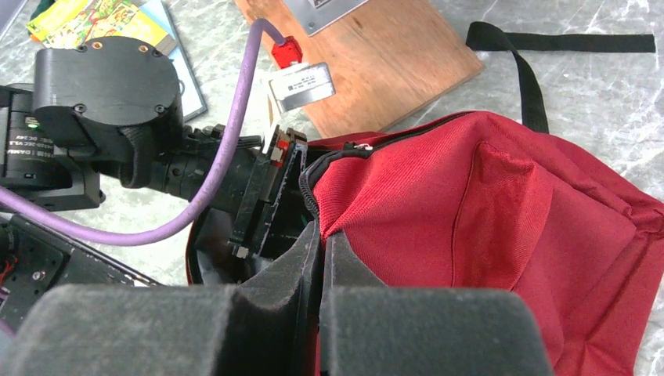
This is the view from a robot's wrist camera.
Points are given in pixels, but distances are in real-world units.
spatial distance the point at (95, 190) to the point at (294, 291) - 236 millimeters.
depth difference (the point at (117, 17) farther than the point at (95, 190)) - 247 millimeters.
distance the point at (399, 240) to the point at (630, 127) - 398 millimeters.
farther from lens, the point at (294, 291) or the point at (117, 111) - The point at (117, 111).
